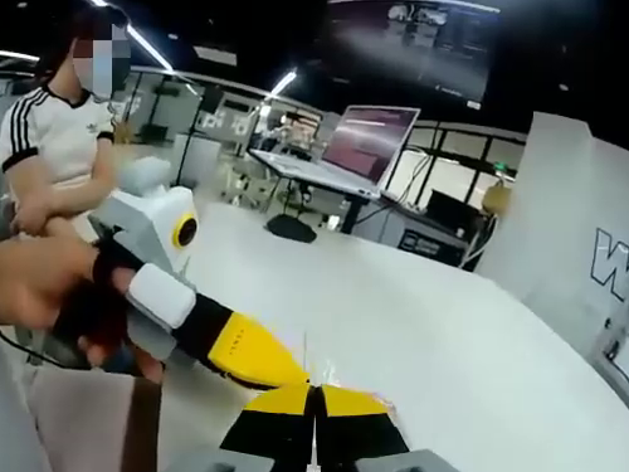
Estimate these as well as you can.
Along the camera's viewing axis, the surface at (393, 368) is 0.25 m out.
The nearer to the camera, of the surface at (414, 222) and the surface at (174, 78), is the surface at (414, 222).
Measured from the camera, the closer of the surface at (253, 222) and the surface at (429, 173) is the surface at (253, 222).
